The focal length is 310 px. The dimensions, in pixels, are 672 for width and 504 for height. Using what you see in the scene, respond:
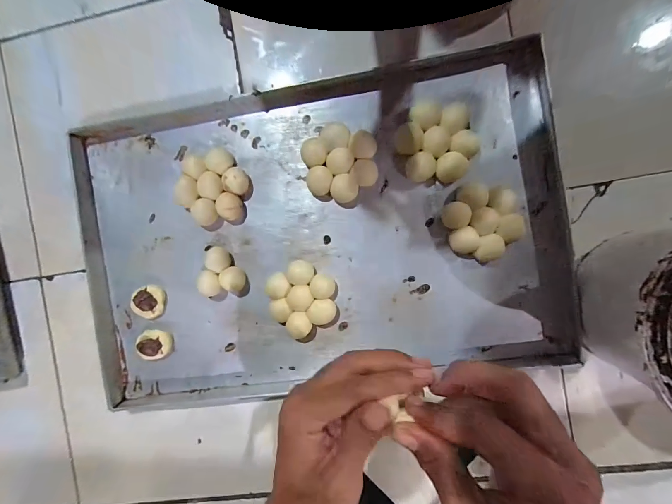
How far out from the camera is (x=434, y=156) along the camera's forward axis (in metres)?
0.44

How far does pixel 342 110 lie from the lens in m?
0.47

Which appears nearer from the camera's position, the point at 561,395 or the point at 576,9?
the point at 561,395

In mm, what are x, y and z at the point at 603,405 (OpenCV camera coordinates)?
(381, 219, 440)

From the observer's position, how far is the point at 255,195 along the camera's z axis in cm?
48.4

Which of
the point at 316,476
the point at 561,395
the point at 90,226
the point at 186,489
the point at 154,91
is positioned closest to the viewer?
the point at 316,476

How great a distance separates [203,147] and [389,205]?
1.010ft

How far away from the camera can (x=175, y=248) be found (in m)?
0.50

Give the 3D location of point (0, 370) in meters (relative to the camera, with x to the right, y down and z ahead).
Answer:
(-0.585, 0.206, 0.539)

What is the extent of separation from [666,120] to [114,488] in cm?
111.0

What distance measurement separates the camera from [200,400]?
500 millimetres

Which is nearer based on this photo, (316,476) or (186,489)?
(316,476)

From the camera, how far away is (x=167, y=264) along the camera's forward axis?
1.640ft

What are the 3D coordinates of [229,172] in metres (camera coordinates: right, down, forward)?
(-0.158, -0.118, 0.461)

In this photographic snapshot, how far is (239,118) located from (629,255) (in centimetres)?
57.9

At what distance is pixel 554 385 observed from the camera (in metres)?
0.45

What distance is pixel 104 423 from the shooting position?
0.54 m

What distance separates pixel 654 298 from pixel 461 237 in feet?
0.67

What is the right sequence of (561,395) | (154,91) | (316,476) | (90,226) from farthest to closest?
(154,91), (90,226), (561,395), (316,476)

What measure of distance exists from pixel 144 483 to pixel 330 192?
2.031 feet

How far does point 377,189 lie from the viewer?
1.513 feet

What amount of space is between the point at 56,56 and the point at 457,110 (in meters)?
0.65

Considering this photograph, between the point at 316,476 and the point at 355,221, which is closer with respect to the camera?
the point at 316,476
